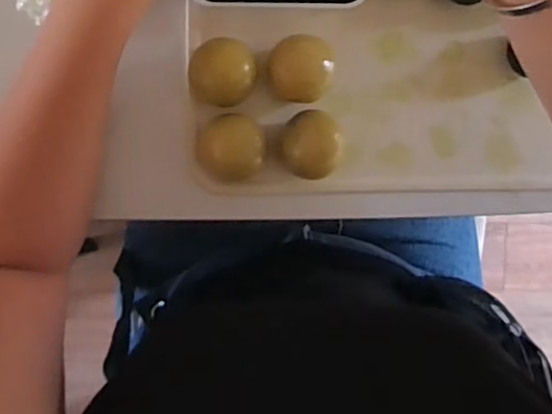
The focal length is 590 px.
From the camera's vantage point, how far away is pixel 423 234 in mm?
645

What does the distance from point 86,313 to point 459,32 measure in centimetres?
96.4

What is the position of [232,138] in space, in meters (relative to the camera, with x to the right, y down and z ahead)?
(-0.030, -0.048, 0.408)

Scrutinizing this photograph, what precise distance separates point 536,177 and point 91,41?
0.345m

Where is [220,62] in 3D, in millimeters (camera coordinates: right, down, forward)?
(-39, -100, 401)

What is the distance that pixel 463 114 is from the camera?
457 mm

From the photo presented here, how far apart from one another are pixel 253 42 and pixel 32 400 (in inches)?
11.19

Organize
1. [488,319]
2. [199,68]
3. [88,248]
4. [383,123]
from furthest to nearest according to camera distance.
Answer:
1. [88,248]
2. [488,319]
3. [383,123]
4. [199,68]

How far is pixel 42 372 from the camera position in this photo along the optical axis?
1.036 feet

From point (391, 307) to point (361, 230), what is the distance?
0.370 feet

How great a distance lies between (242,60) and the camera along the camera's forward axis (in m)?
0.402

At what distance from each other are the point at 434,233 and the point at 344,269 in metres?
0.137

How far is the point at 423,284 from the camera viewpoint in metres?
0.532

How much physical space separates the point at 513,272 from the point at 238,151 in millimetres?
951

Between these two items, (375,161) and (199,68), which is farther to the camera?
(375,161)

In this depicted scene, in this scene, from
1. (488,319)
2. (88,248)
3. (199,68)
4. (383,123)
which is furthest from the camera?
(88,248)

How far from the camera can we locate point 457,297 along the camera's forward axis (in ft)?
1.698

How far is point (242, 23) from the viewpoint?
42.9cm

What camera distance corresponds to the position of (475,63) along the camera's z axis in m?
0.449

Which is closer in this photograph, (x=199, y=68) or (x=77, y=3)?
(x=77, y=3)

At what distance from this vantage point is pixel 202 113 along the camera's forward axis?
1.415ft

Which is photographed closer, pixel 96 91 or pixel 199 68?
pixel 96 91

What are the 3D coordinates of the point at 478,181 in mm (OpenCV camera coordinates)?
(158, -20, 479)
